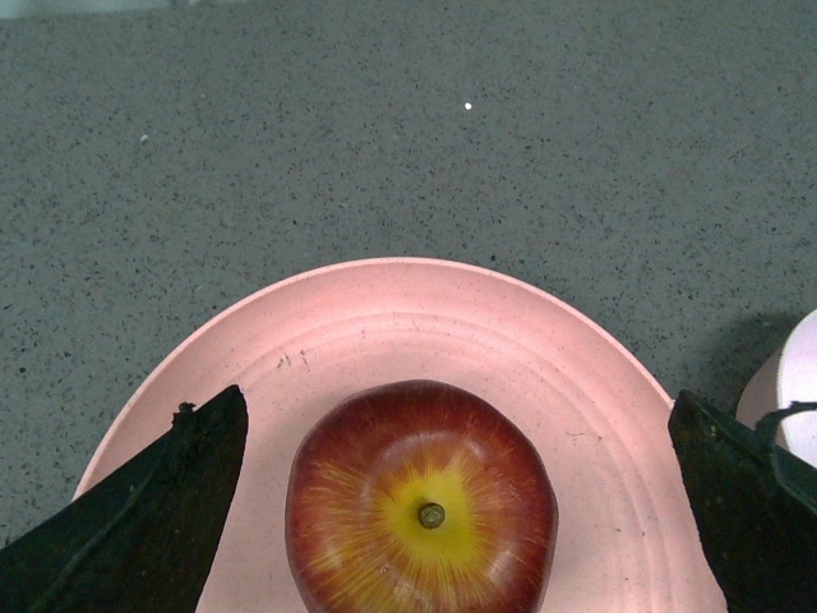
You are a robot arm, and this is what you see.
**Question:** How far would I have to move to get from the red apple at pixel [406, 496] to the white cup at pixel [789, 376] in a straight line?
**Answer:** 0.150 m

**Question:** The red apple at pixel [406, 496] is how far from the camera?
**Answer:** 0.124 m

